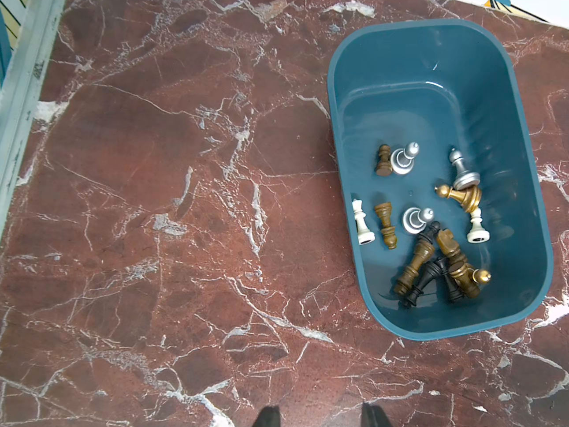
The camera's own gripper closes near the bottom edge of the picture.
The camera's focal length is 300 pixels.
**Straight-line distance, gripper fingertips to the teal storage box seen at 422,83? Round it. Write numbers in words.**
thirty-two centimetres

